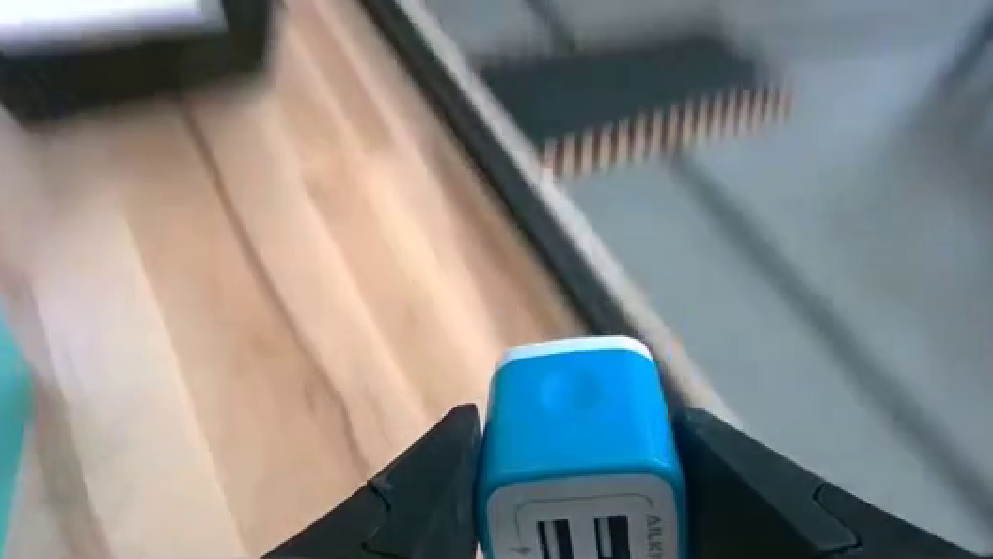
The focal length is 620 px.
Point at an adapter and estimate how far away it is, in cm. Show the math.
Position in the image: (580, 501)
Edge pixels: (480, 475), (681, 475)
Span in the image = 681 - 480 = 201 px
Physical span ≈ 2.9 cm
Distance from the camera = focal length × physical span / span in the image = 620 × 2.9 / 201 = 8.9 cm
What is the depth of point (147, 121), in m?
0.342
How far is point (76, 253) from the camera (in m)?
0.291
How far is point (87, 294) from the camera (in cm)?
28.1
